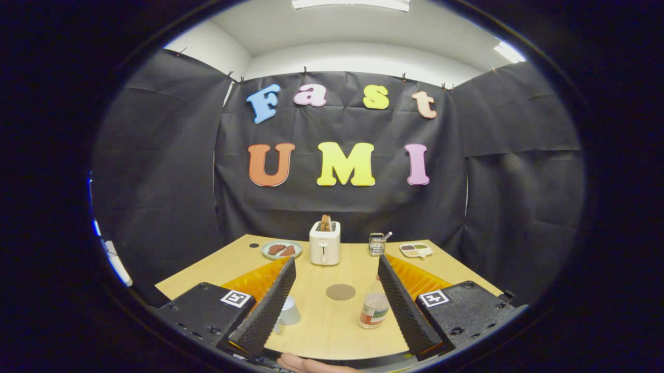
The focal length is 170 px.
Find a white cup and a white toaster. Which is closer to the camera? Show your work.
White cup: pixel (289, 316), depth: about 27.3 cm
White toaster: pixel (323, 240), depth: about 63.3 cm
Depths: 27.3 < 63.3
Answer: white cup
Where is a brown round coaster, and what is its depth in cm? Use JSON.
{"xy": [340, 291], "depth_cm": 43.8}
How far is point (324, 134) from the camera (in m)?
1.013
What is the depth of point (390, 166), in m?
0.997
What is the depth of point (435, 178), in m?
0.998
